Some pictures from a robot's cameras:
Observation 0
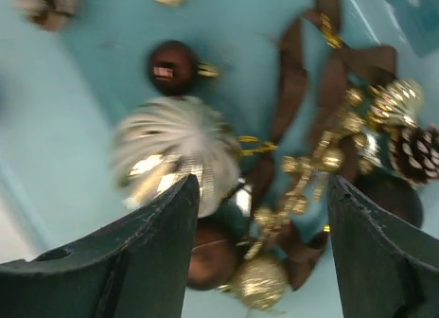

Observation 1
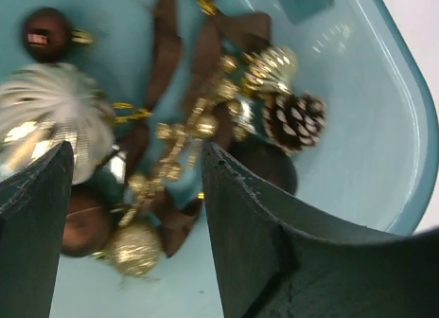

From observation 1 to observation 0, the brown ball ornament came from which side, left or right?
left
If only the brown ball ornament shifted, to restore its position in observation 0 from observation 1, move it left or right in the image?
right
